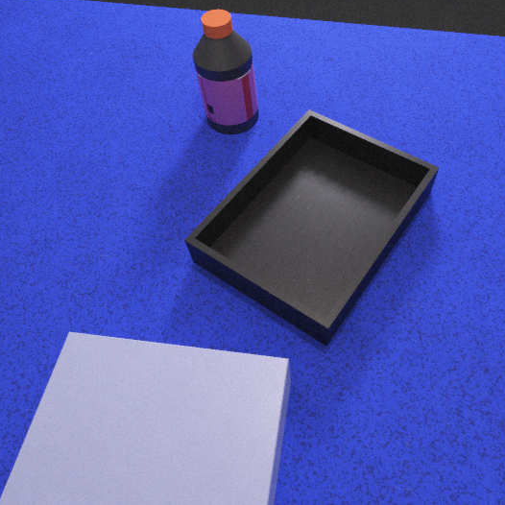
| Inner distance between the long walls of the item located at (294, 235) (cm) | 14.3 cm |
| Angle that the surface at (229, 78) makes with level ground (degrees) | 90 degrees |
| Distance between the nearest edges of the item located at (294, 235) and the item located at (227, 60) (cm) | 6.5 cm |
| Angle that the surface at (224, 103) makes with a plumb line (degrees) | 0 degrees |
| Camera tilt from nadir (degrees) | 33 degrees |
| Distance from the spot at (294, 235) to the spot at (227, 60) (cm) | 19.4 cm |
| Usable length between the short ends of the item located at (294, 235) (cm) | 19.5 cm |
